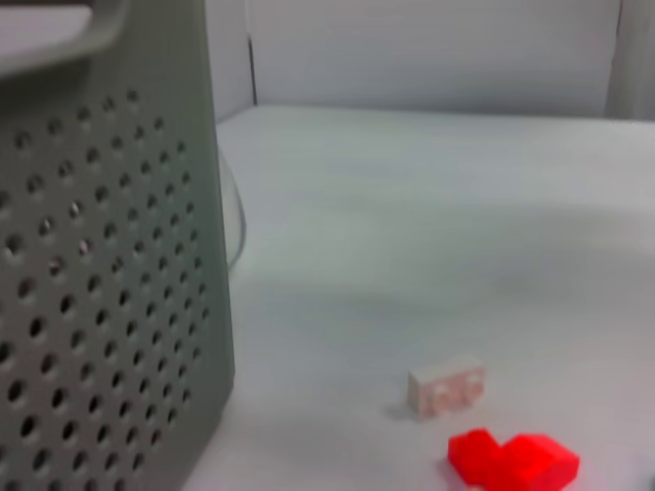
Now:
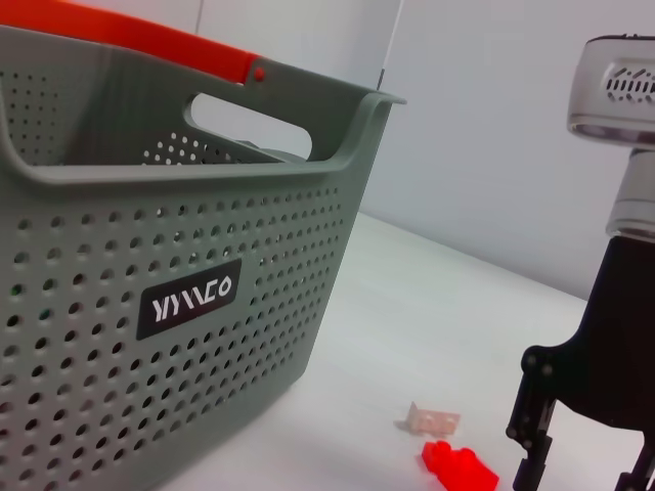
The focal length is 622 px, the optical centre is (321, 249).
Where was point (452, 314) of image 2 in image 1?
[421, 196]
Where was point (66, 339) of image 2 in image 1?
out of view
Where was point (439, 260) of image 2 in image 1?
[384, 128]
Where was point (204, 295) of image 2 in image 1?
out of view
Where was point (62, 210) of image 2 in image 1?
out of view
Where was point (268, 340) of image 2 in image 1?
[115, 415]
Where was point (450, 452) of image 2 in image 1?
[494, 447]
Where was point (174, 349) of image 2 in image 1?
out of view
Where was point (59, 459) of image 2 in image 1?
out of view
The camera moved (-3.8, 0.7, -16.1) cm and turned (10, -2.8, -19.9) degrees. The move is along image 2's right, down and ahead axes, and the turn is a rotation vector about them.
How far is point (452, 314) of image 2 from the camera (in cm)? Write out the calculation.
Match in image 1: (421, 196)
Lens distortion: small
With the camera's turn undone = (421, 196) rotated by (-10, 2.8, 19.9) degrees = (446, 346)
Shift in y = 346 - 314 = 32 px
Pixels from centre = 346 - 249 = 97 px
Depth = (focal length * move down - pixels from centre * move ahead) / shift = (622 * 0.7 - 97 * (-16.1)) / 32 = (435.4 - (-1561.7)) / 32 = 1997.1 / 32 = 62.4 cm
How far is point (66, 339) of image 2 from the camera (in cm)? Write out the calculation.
Match in image 1: out of view, so can't triangulate
Depth by eye ~ 20.6 cm
